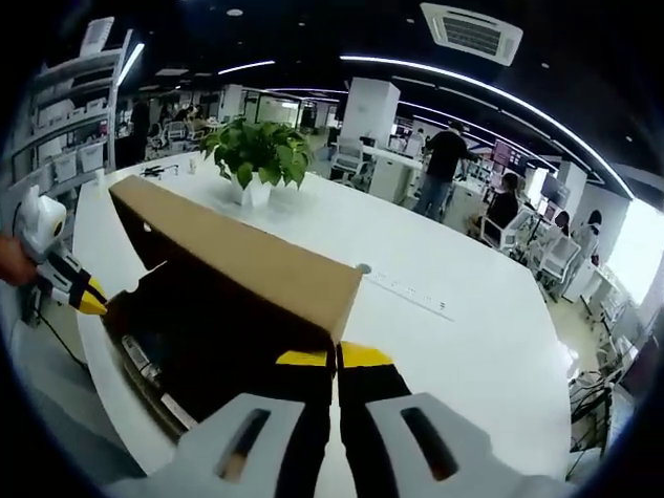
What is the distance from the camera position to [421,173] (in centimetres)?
282.6

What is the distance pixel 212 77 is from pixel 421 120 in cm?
624.8

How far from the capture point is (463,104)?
396.6cm

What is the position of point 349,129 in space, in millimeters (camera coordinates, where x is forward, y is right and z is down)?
(5109, 460, -3085)

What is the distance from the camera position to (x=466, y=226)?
2621 millimetres

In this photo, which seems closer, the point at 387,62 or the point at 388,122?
the point at 387,62

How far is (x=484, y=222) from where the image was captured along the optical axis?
81.58 inches

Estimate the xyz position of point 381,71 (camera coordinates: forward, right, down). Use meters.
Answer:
(3.889, 1.167, -4.181)

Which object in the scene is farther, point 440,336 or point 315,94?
point 315,94

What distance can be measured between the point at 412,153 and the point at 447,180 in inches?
118.44

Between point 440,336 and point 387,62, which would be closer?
point 440,336

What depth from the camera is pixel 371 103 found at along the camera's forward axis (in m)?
4.618

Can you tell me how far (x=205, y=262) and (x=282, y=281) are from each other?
44 mm

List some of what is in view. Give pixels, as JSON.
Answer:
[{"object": "small round disc", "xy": [363, 267]}]

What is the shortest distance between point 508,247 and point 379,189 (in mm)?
2006

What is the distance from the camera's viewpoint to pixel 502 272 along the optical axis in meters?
0.666

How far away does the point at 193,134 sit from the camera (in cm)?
434.9

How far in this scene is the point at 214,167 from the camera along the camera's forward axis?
1079mm
